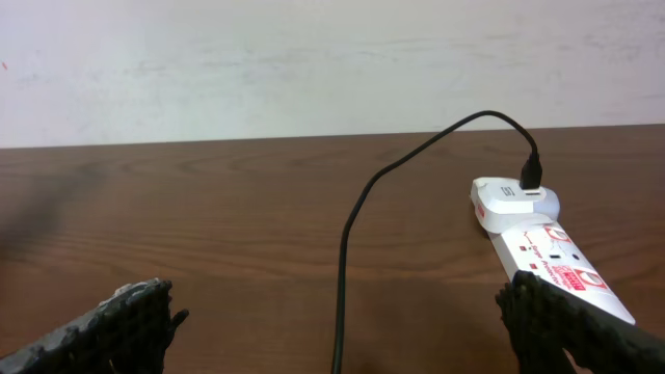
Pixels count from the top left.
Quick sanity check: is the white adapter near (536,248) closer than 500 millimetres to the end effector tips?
Yes

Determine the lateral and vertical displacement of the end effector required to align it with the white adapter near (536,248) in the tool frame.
Right by 181 millimetres, down by 102 millimetres

